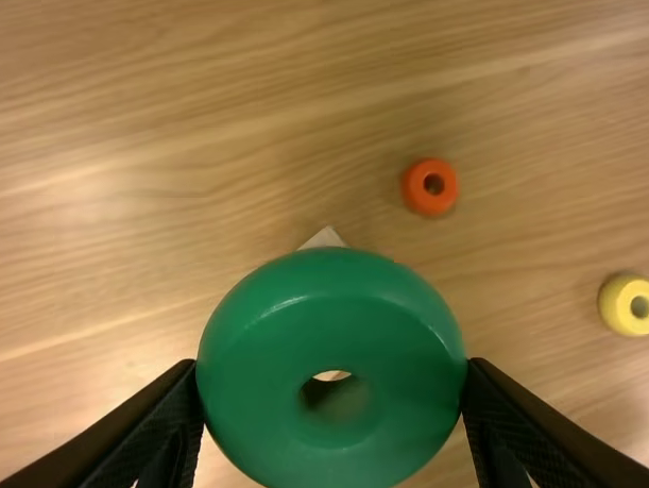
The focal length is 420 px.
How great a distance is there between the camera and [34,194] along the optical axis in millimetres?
289

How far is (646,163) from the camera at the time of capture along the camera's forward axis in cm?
36.0

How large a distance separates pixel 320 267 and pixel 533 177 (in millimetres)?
323

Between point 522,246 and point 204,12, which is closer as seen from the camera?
point 204,12

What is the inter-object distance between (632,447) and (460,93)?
1.066 ft

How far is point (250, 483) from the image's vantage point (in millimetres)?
294

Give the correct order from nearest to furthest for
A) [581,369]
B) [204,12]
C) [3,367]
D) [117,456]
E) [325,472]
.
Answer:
[117,456]
[325,472]
[3,367]
[204,12]
[581,369]

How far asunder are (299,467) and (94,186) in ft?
0.908

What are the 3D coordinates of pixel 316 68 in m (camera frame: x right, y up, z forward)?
(-0.007, 0.137, 0.325)

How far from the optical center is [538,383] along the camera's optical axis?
33.0 centimetres

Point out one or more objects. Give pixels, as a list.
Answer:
- dark green ring [329,293]

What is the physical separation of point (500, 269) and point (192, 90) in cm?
27.7

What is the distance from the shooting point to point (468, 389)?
75 millimetres

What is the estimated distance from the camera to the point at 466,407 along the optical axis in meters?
0.075

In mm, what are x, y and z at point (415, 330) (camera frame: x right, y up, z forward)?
(17, -16, 78)

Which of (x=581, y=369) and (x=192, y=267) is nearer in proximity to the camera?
(x=192, y=267)

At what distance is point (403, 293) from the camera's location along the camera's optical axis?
0.259ft

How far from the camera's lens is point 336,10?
1.085ft
